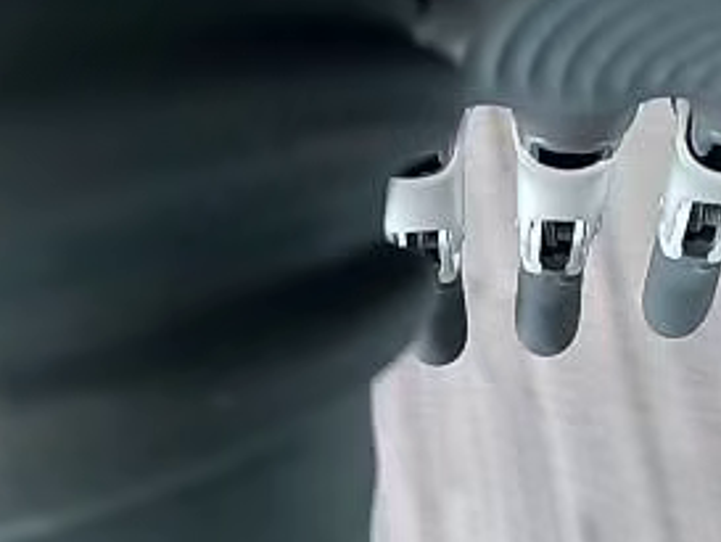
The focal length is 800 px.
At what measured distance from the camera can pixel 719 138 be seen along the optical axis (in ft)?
0.448

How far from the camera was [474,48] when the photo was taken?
0.231ft

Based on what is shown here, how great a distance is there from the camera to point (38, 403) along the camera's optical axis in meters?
0.049

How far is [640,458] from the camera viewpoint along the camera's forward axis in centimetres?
63.5

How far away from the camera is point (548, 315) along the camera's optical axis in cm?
20.2

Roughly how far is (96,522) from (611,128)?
0.391ft

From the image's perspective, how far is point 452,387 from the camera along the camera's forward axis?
0.791m

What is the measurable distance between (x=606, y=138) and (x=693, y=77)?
0.056 m

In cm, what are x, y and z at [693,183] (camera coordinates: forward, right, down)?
(15.4, 6.5, -1.8)

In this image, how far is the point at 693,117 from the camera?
5.29 inches

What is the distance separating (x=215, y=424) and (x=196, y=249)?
0.011 metres

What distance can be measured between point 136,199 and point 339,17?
0.051 ft

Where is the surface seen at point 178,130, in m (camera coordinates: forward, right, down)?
(0.047, -0.009, -0.007)

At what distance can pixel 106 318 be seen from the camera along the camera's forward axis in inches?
1.92

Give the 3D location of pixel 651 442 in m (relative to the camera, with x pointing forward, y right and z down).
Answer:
(0.633, 0.243, 0.142)

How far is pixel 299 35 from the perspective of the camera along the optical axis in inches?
1.91

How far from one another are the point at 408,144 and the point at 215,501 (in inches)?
1.14

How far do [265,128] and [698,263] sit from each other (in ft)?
0.503
